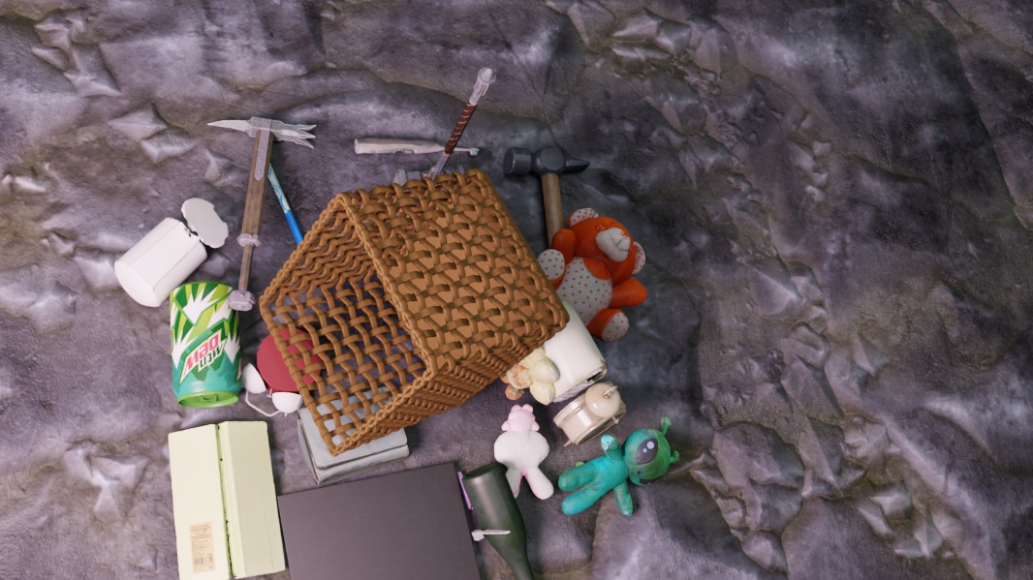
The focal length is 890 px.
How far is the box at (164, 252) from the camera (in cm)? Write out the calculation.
Opposite edges: (126, 292), (217, 214)
Physical size across the line of sight ≈ 15.4 cm
Apparent size = √((217 - 126)² + (292 - 214)²) = 120 px
Distance = focal length · physical size / apparent size = 890 · 15.4 / 120 = 114.2 cm
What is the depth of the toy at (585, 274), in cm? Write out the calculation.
Opposite edges: (552, 235), (629, 327)
Physical size across the line of sight ≈ 16.4 cm
Apparent size = √((629 - 552)² + (327 - 235)²) = 120 px
Distance = focal length · physical size / apparent size = 890 · 16.4 / 120 = 121.6 cm
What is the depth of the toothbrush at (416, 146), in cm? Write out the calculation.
Opposite edges: (353, 146), (478, 148)
Physical size across the line of sight ≈ 18.2 cm
Apparent size = √((478 - 353)² + (148 - 146)²) = 125 px
Distance = focal length · physical size / apparent size = 890 · 18.2 / 125 = 129.6 cm
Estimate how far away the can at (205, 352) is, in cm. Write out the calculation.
Opposite edges: (200, 281), (207, 408)
Physical size across the line of sight ≈ 15.8 cm
Apparent size = √((207 - 200)² + (408 - 281)²) = 127 px
Distance = focal length · physical size / apparent size = 890 · 15.8 / 127 = 110.7 cm
